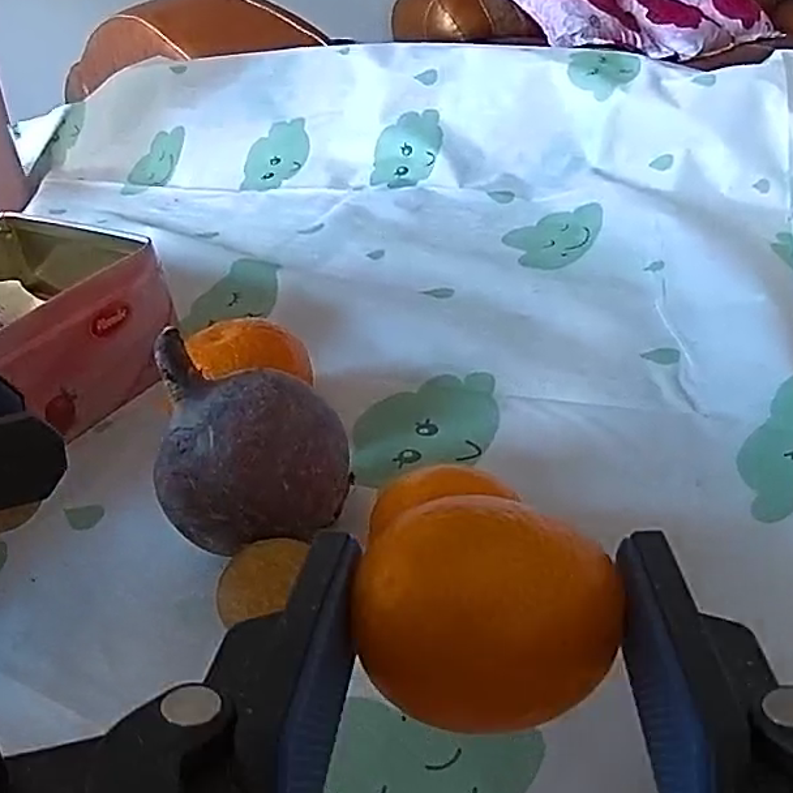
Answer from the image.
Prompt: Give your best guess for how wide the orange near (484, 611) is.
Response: Probably around 36 mm.

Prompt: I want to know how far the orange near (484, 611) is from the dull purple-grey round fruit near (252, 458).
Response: About 96 mm apart.

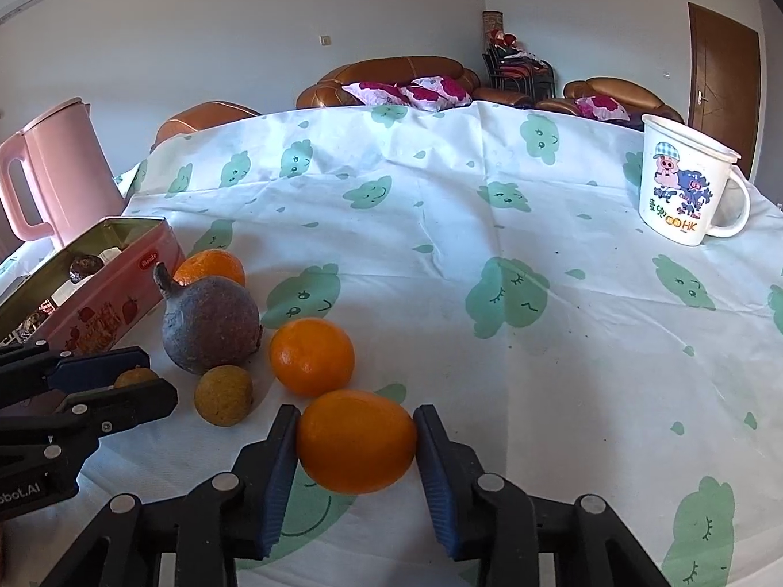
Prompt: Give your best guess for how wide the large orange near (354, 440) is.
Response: Probably around 36 mm.

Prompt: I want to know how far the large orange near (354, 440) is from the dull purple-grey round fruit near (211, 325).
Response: About 85 mm apart.

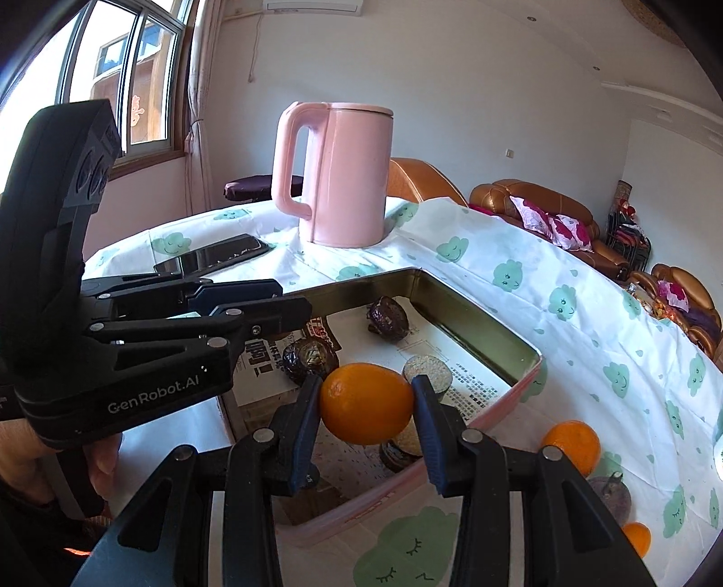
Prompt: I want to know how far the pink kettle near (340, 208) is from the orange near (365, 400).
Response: About 329 mm apart.

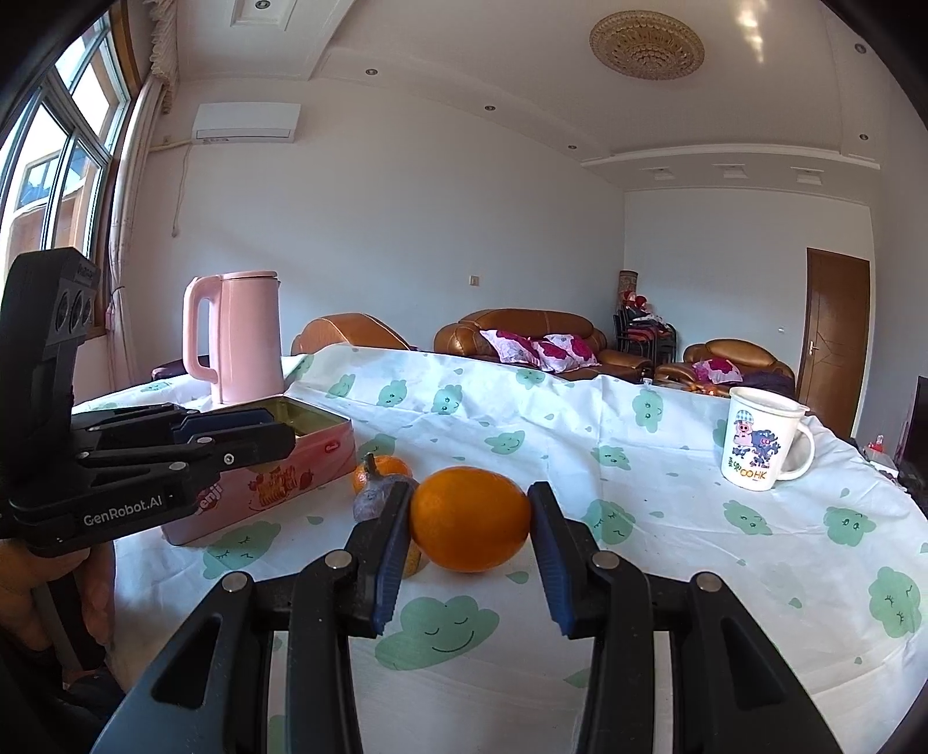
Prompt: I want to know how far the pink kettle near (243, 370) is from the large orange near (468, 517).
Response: About 539 mm apart.

